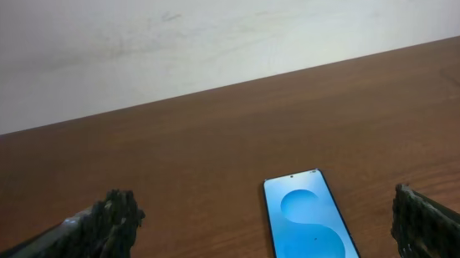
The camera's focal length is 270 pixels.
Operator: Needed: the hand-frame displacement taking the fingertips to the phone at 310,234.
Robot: The fingertips need to go 1.7 inches right, 6.2 inches down and 4.5 inches forward.
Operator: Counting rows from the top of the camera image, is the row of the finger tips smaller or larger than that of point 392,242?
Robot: The row number is smaller for the finger tips.
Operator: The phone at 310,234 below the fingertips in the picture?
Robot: Yes.
